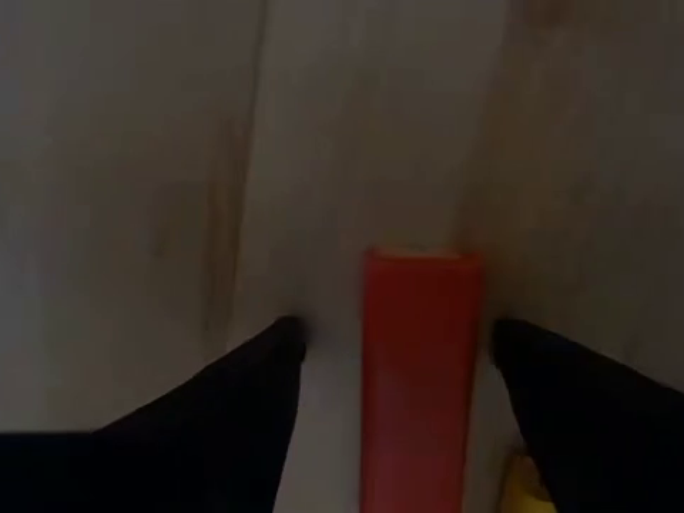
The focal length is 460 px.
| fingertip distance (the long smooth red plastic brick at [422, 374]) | 2.2cm |
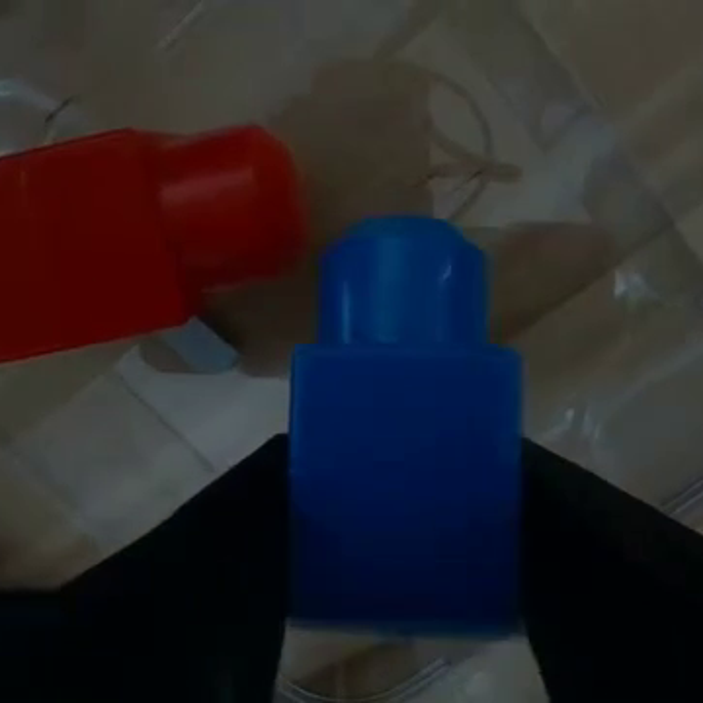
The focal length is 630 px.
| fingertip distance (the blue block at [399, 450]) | 2.3cm |
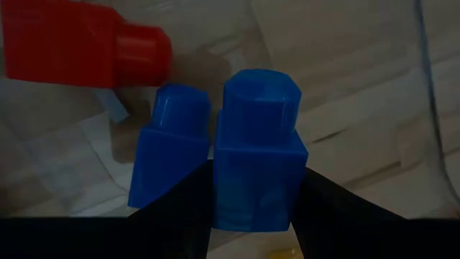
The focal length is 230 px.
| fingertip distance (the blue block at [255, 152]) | 3.4cm |
